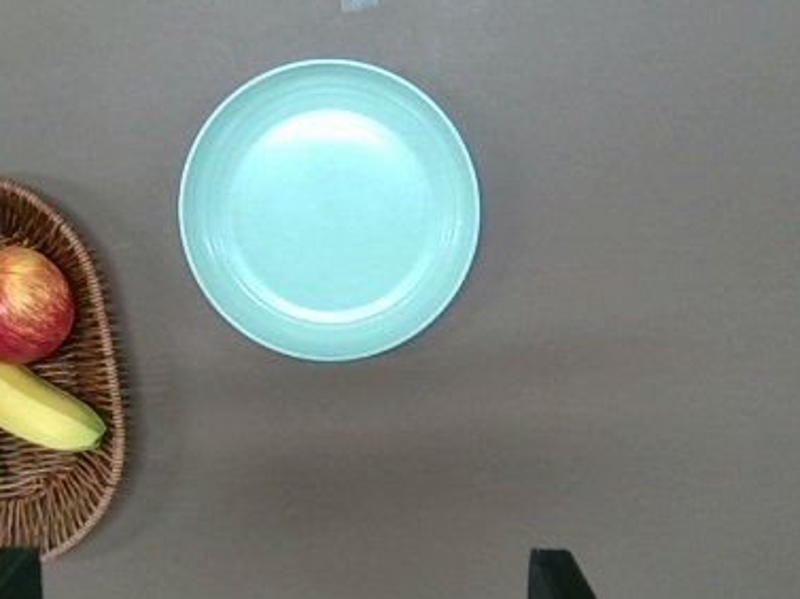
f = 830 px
Centering the claw on the round mint-green plate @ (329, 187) means moving it 3 mm to the right and 73 mm up.
The round mint-green plate lies ahead of the gripper tips, along the gripper axis, by 403 mm.
